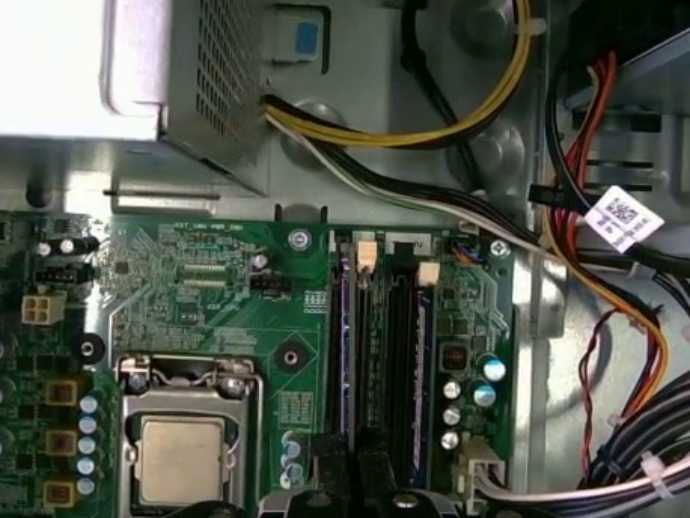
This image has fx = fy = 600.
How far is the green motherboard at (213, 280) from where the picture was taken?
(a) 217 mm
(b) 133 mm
a
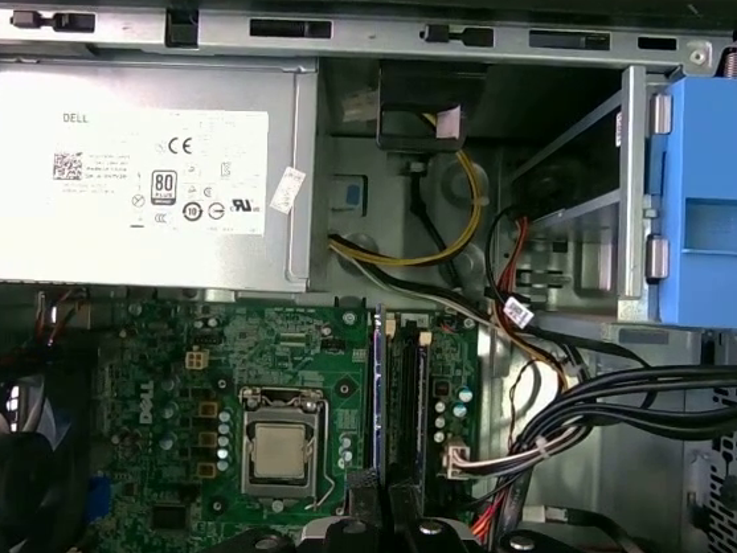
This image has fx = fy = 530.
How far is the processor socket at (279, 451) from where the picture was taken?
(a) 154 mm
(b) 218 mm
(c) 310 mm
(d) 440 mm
c
